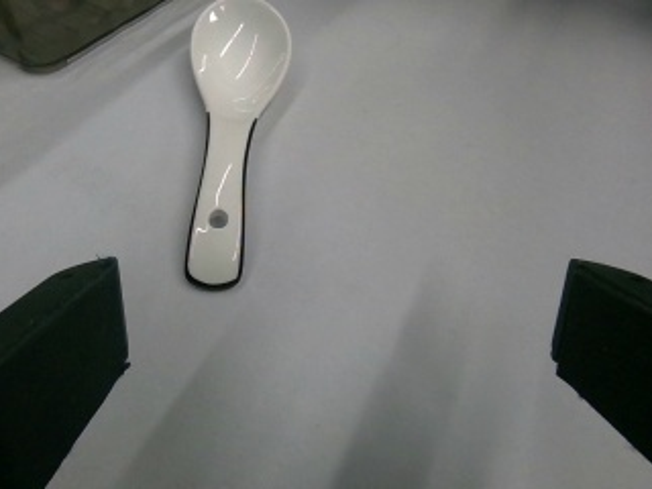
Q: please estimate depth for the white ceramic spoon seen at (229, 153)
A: 15.4 cm, roughly.
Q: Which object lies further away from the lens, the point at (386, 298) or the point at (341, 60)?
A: That's the point at (341, 60).
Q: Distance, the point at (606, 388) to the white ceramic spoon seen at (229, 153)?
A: Best guess: 12.6 cm.
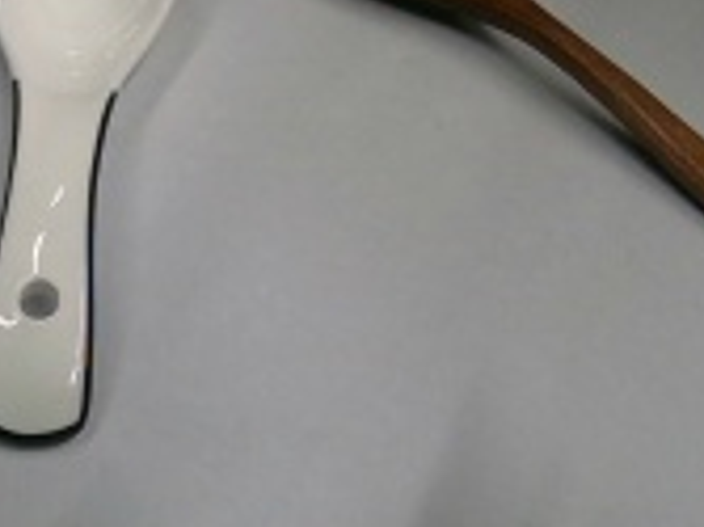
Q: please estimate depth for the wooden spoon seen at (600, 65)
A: 20.8 cm, roughly.
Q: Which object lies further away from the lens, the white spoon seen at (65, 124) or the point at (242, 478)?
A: That's the white spoon seen at (65, 124).
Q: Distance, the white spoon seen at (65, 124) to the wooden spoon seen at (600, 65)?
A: Best guess: 11.5 cm.
